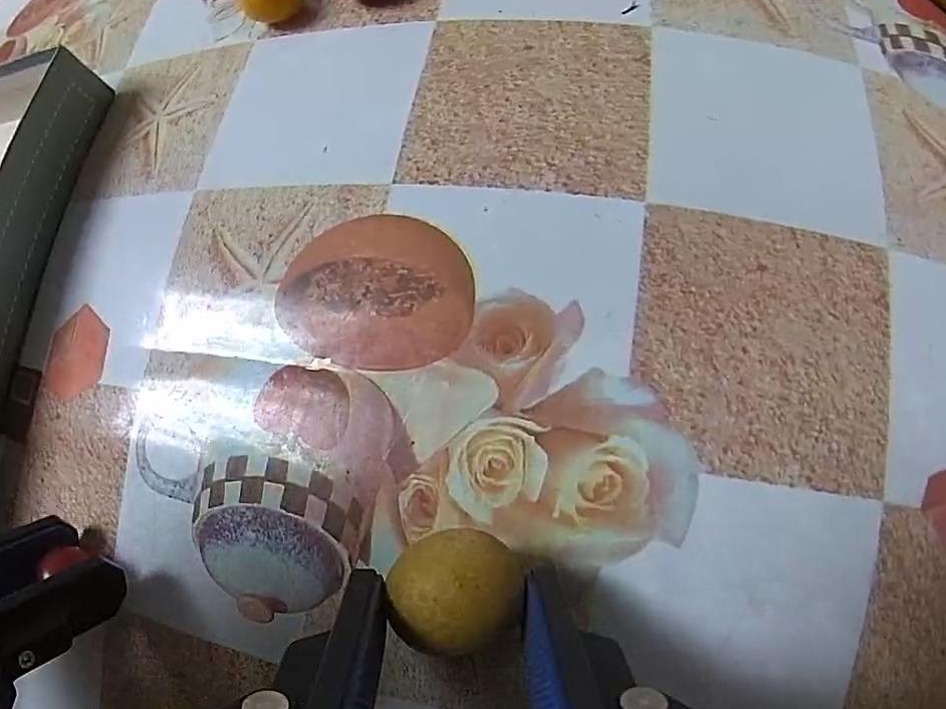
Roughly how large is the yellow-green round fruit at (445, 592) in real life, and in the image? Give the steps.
Physical size ~ 2.5 cm
Opposite edges: (391, 600), (523, 583)
Apparent size = sqrt((523 - 391)**2 + (600 - 583)**2) = 133 px
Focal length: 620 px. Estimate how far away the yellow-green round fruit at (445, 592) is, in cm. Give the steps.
Depth = focal length * physical size / apparent size = 620 * 2.5 / 133 = 11.7 cm
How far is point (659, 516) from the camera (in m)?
0.13
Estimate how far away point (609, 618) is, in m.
0.13
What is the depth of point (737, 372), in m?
0.13
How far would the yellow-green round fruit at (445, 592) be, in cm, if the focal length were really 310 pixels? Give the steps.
Depth = focal length * physical size / apparent size = 310 * 2.5 / 133 = 5.8 cm
